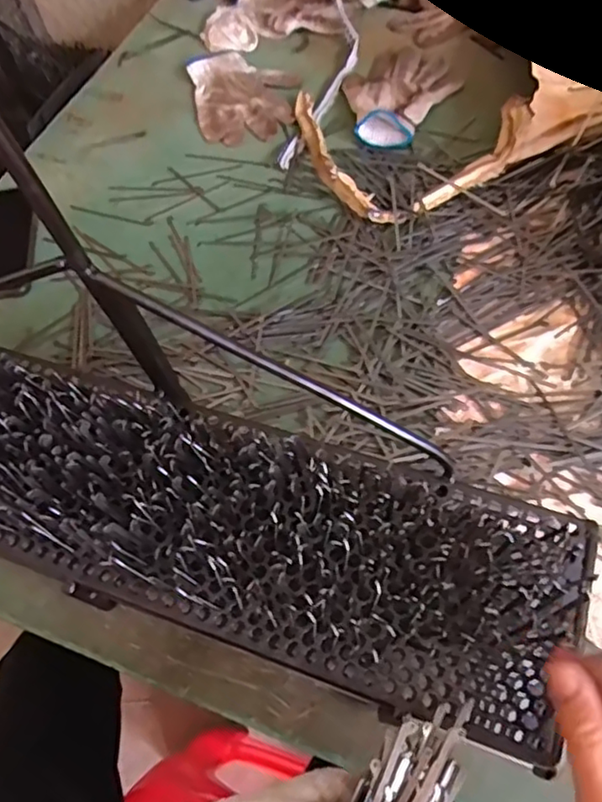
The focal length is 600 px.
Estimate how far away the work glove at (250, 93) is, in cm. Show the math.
Endpoints: (191, 80), (300, 81)
True span ≈ 14.2 cm
Apparent span = sqrt((300 - 191)^2 + (81 - 80)^2) = 109 px
Depth = focal length * true span / apparent span = 600 * 14.2 / 109 = 78.2 cm
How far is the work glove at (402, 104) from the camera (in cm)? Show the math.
Endpoints: (359, 139), (441, 56)
True span ≈ 14.5 cm
Apparent span = sqrt((441 - 359)^2 + (139 - 56)^2) = 117 px
Depth = focal length * true span / apparent span = 600 * 14.5 / 117 = 74.4 cm
